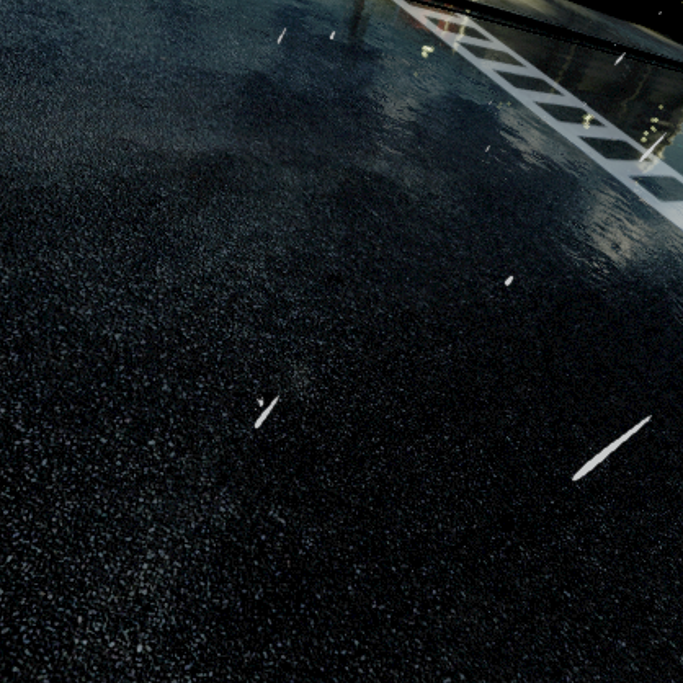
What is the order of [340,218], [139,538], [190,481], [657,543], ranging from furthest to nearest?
[340,218], [657,543], [190,481], [139,538]

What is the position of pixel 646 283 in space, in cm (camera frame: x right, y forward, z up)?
(410, 674, 77)

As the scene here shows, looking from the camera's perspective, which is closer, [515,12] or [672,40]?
[515,12]

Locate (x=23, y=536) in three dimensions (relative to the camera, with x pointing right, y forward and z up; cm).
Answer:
(-154, 265, -96)

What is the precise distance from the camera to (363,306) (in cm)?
467

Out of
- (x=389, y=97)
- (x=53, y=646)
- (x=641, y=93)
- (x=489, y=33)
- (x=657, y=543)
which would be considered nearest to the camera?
(x=53, y=646)

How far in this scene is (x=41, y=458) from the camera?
2949mm

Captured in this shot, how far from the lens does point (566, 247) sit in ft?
22.2

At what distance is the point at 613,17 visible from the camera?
25766 mm

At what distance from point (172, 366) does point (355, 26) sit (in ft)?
31.6

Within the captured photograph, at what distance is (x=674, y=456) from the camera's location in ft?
14.5

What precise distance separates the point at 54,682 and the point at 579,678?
8.89 ft

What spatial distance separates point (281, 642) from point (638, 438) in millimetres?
3585

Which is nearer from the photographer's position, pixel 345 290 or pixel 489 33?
pixel 345 290

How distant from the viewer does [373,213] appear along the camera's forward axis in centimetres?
586

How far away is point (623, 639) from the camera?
3.06 m

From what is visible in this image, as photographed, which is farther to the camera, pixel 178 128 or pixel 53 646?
pixel 178 128

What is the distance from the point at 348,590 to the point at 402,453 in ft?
3.48

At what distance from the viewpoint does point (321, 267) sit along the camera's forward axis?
489 cm

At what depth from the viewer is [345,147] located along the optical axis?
6.80m

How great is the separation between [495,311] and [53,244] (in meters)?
3.87

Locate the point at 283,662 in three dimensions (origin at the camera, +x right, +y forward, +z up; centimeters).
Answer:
(-28, 252, -159)

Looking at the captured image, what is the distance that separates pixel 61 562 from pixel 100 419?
86cm
